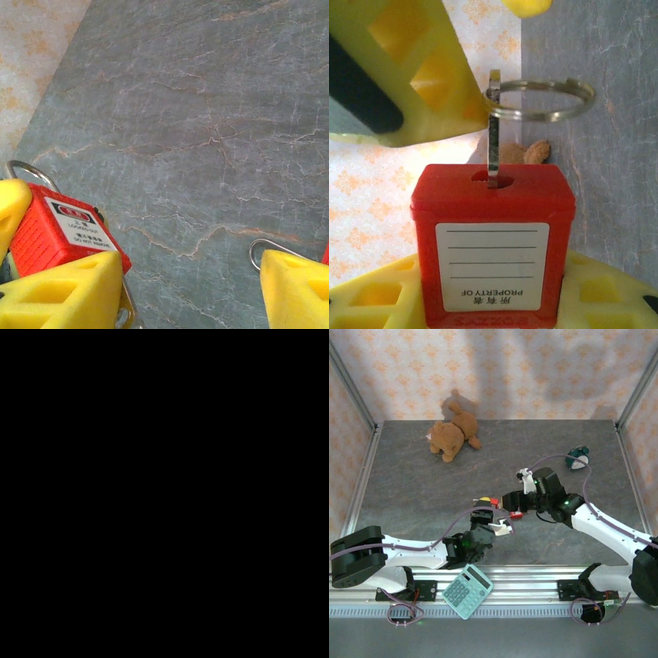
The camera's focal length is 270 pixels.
fingertips to the held padlock near column 64, row 229, full move in tool frame pls 4.8 cm to the left / 0.6 cm up / 1.0 cm forward
